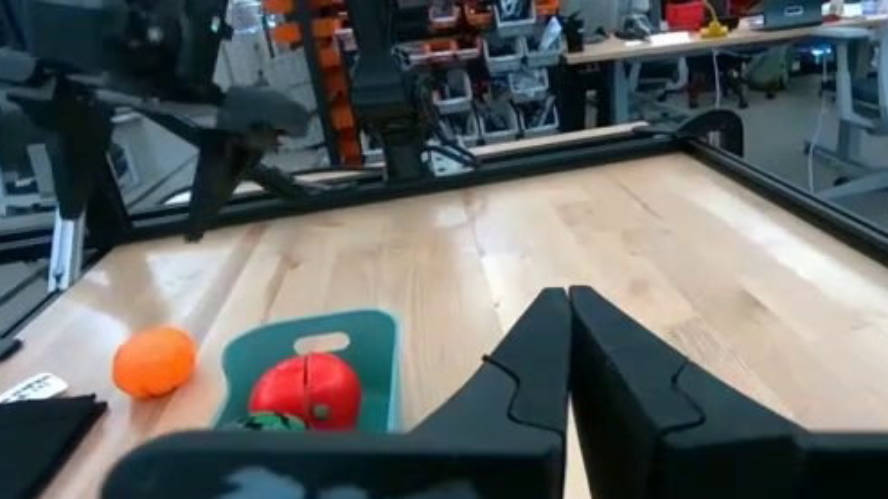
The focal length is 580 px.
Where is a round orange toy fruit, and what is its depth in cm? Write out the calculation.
Position in the image: (155, 358)
Opposite edges: (154, 329), (154, 395)
Size in pixels = 395 - 329 = 66 px
Real size ~ 4.6 cm
Distance from the camera = focal length * real size / size in pixels = 580 * 4.6 / 66 = 40.4 cm
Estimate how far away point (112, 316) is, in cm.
51.6
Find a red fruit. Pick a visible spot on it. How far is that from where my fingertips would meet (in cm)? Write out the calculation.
Where the fingertips would meet: pixel (563, 309), depth ~ 10.9 cm
Red fruit: pixel (308, 388), depth ~ 30.9 cm
Forward = object depth - fingertip depth = 30.9 - 10.9 = 20.0 cm
Right of the fingertips ~ -11.7 cm
Down from the fingertips ~ 7.7 cm
Distance = sqrt(forward**2 + right**2 + down**2) = sqrt(20.0**2 + (-11.7)**2 + 7.7**2) = 24.4 cm
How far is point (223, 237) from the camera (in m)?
0.67
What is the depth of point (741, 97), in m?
3.79
